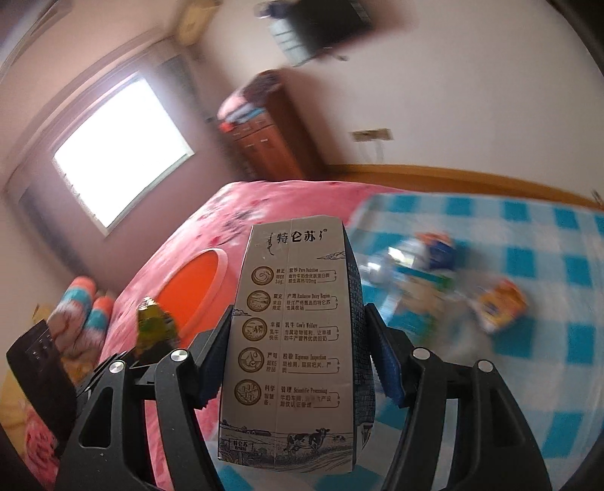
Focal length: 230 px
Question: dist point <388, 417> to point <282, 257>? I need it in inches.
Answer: Roughly 9 in

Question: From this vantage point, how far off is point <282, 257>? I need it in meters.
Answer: Roughly 0.12 m

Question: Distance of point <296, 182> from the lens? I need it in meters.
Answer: Roughly 1.04 m

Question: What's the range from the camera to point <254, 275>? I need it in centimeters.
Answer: Roughly 12 cm

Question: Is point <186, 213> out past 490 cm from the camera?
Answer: Nope

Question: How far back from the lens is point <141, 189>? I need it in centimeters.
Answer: Roughly 218 cm

